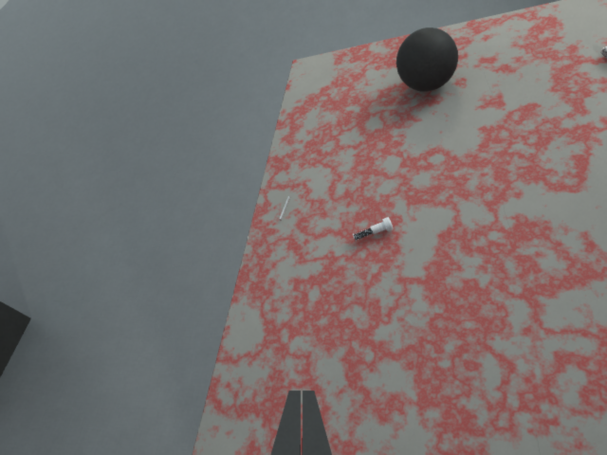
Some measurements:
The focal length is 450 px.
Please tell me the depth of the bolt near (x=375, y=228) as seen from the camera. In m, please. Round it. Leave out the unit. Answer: 0.42
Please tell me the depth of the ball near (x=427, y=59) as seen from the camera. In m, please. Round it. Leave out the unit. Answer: 0.47
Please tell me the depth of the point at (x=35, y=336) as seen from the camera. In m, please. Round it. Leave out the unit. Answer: 1.72
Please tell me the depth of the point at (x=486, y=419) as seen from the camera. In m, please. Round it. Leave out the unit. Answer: 0.30
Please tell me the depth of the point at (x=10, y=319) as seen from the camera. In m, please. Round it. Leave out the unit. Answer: 1.70
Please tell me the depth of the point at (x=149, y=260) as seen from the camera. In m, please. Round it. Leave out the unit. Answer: 1.76
